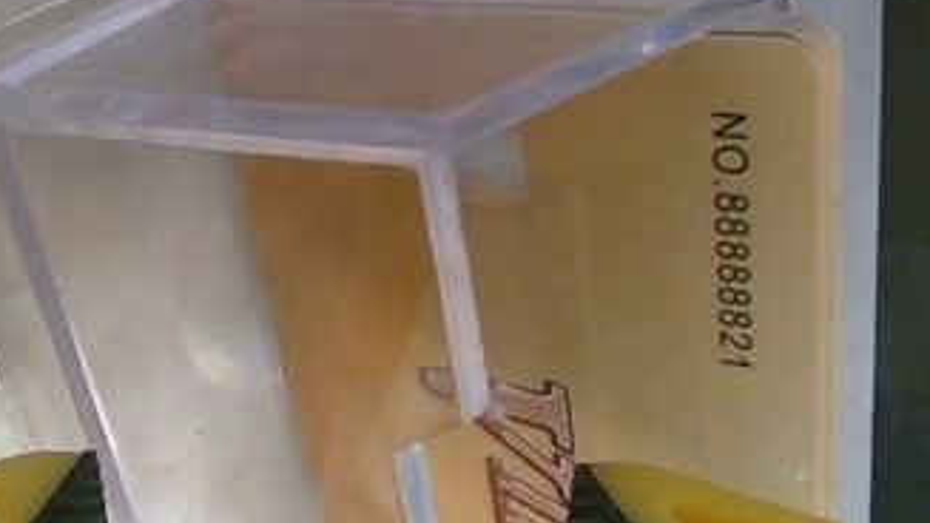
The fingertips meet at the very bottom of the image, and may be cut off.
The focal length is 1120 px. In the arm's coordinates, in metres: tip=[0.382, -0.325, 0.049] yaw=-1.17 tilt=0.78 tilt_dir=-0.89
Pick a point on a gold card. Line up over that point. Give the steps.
Gold card: pixel (683, 308)
Where the gripper would land: (136, 381)
Error right in the image: about 0.022 m
Error up in the image: about 0.018 m
Image right, in the arm's axes = (cos(yaw), sin(yaw)) = (cos(-1.17), sin(-1.17)) = (0.390, -0.921)
Image up, in the arm's axes = (-sin(yaw), cos(yaw)) = (0.921, 0.390)
Move = error right * image right + error up * image up = 0.022 * (0.390, -0.921) + 0.018 * (0.921, 0.390) = (0.025, -0.013) m
Target = tip + move = (0.382, -0.325) + (0.025, -0.013) = (0.407, -0.338) m
Distance to move = sqrt(0.025^2 + (-0.013)^2) = 0.028 m
Lined up before the move (within 0.02 m)? 0.028 >= 0.02, so no
